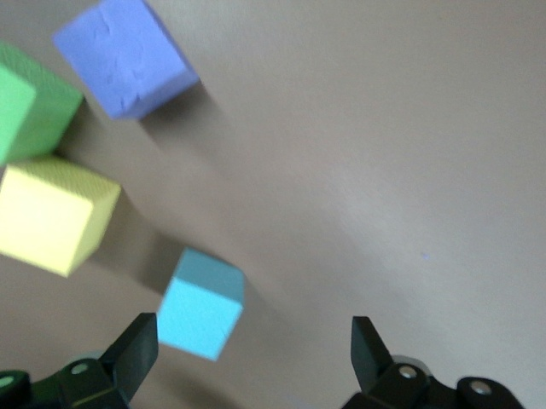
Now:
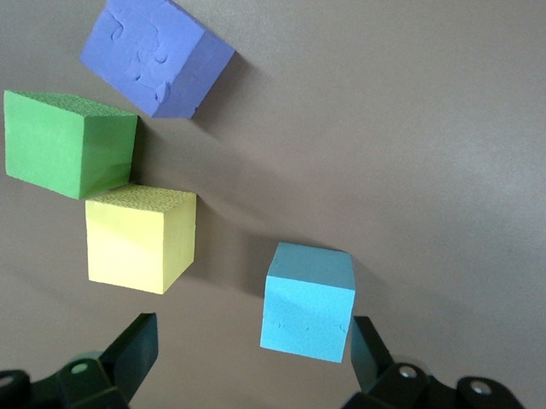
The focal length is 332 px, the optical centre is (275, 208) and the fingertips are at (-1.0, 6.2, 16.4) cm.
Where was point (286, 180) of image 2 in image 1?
[207, 196]
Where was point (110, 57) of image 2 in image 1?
[87, 51]
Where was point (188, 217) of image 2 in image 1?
[109, 208]
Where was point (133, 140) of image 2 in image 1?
[71, 118]
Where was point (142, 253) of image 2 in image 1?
[58, 233]
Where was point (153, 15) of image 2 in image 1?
[143, 34]
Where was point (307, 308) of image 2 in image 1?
[201, 312]
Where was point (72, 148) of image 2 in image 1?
[9, 112]
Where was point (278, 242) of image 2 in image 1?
[184, 247]
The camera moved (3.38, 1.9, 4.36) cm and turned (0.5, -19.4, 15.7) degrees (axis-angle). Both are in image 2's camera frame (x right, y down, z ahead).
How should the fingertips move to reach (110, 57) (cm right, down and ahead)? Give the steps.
Match in image 1: (87, 51)
Lens distortion: small
Without the rotation = (87, 51) rotated by (-0.5, 19.4, -15.7) degrees = (186, 110)
Parallax in x = 186 - 110 = 76 px
Pixels from centre = 186 - 275 = -89 px
Depth = (focal length × move right - pixels from centre × move ahead) / parallax = (332 × 3.38 - (-89) × 4.36) / 76 = (1122.16 - (-388.04)) / 76 = 1510.2 / 76 = 19.9 cm
Right of the camera ≈ -10.0 cm
Down from the camera ≈ -9.2 cm
From the fingertips = (right, down, depth) - fingertips = (-10.0, -9.2, 19.9) - (-1.0, 6.2, 16.4) = (-9.0, -15.4, 3.5) cm
Would closing now pinch that exact spot? no
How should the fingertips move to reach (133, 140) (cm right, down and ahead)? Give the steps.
Match in image 1: (71, 118)
Lens distortion: small
Without the rotation = (71, 118) rotated by (-0.5, 19.4, -15.7) degrees = (189, 170)
Parallax in x = 189 - 133 = 56 px
Pixels from centre = 189 - 275 = -86 px
Depth = (focal length × move right - pixels from centre × move ahead) / parallax = (332 × 3.38 - (-86) × 4.36) / 56 = (1122.16 - (-374.96)) / 56 = 1497.12 / 56 = 26.7 cm
Right of the camera = (x - centre x) × depth / focal length = (133 - 275) × 26.7 / 332 = -11.4 cm
Down from the camera = (y - centre y) × depth / focal length = (140 - 208) × 26.7 / 332 = -5.5 cm
From the fingertips = (right, down, depth) - fingertips = (-11.4, -5.5, 26.7) - (-1.0, 6.2, 16.4) = (-10.4, -11.7, 10.3) cm
Would closing now pinch that exact spot? no
